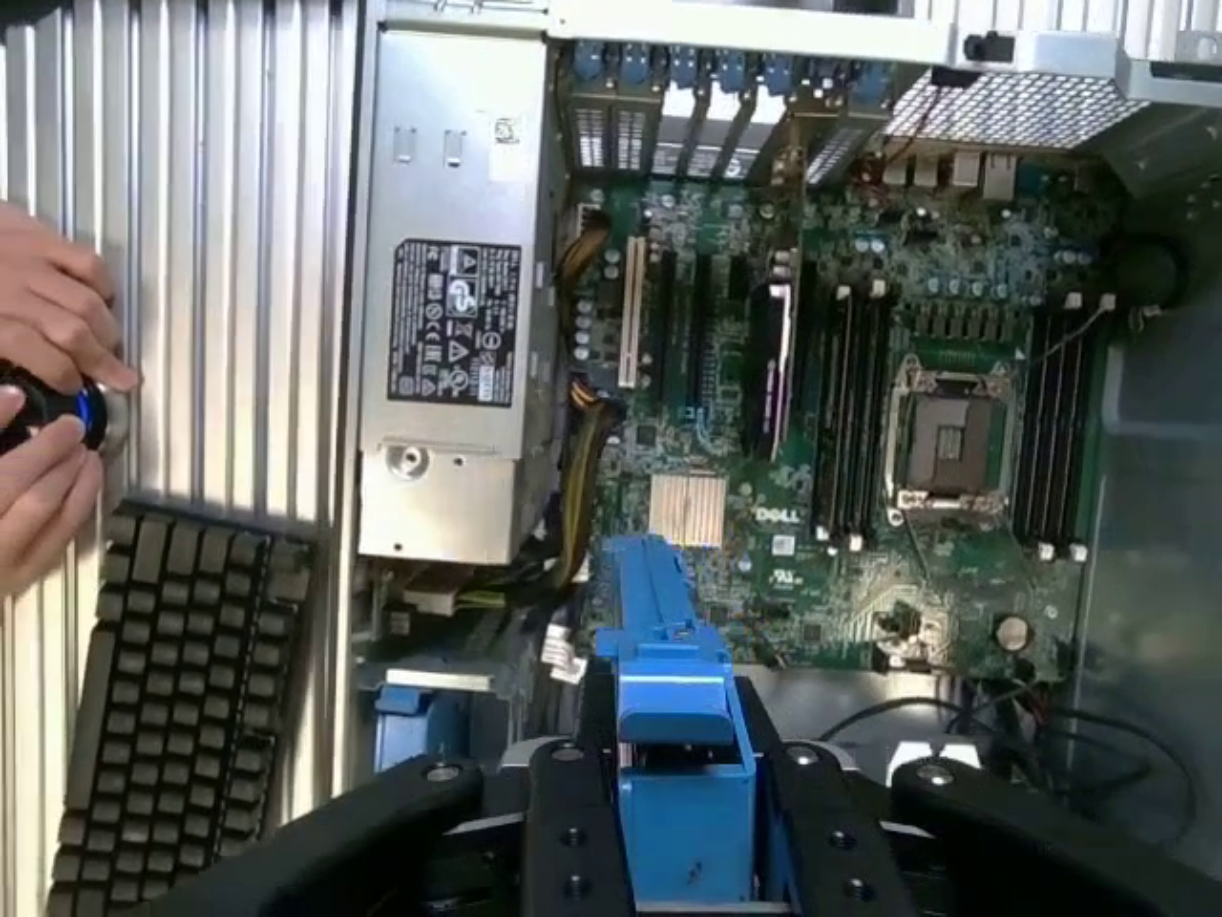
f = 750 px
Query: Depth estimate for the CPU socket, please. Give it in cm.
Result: 45.1 cm
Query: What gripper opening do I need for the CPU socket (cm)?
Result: 7.9 cm
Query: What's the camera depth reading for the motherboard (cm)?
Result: 45.7 cm
